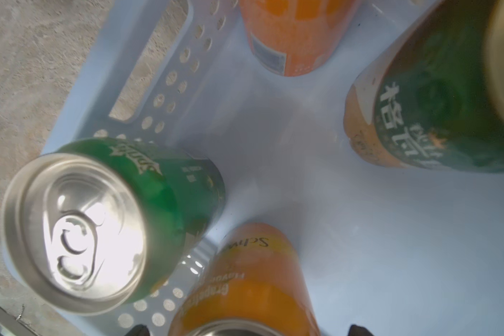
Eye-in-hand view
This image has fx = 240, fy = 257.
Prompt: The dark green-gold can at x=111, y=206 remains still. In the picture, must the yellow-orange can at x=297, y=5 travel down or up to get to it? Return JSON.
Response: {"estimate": "down"}

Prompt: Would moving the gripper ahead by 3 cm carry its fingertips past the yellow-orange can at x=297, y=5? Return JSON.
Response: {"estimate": false}

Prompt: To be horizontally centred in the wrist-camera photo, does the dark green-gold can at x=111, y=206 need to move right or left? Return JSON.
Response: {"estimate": "right"}

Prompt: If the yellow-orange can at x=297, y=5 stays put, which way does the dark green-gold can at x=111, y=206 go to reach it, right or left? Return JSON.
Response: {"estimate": "right"}

